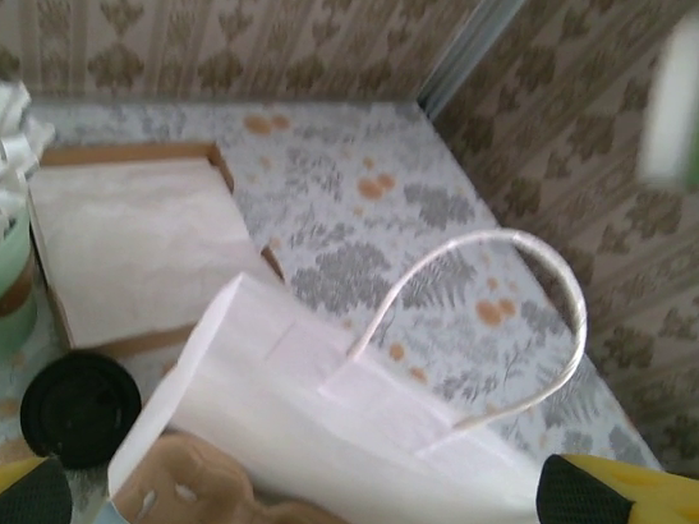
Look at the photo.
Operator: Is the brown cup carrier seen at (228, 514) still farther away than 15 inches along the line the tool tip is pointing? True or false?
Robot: False
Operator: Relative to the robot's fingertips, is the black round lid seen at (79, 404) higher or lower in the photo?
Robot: The black round lid seen at (79, 404) is higher in the photo.
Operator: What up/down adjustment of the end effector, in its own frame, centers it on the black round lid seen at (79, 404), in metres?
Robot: The up/down move of the end effector in its own frame that lines it up with the black round lid seen at (79, 404) is 0.19 metres down.
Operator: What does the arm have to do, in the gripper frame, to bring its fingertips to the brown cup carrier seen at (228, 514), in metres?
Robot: Using the gripper's own axes, the move from the fingertips to the brown cup carrier seen at (228, 514) is 0.06 metres to the left, 0.26 metres down and 0.21 metres forward.
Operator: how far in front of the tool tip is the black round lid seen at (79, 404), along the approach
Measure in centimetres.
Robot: About 26 centimetres along the axis.
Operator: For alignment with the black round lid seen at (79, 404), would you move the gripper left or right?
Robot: It's left for the black round lid seen at (79, 404).
